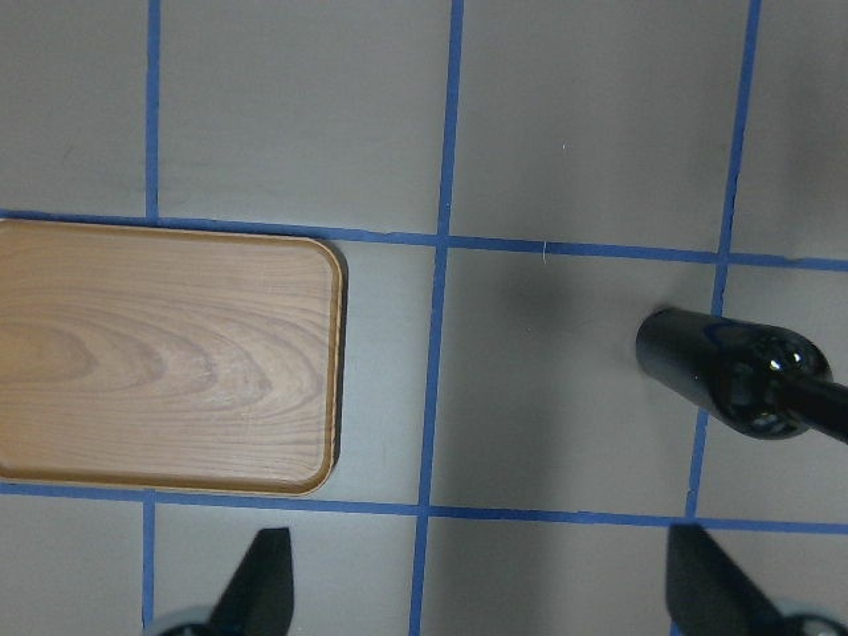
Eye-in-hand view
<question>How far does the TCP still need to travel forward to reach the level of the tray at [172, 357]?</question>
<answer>Roughly 14.3 inches.</answer>
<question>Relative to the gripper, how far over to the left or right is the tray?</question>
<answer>Left 9.0 inches.</answer>
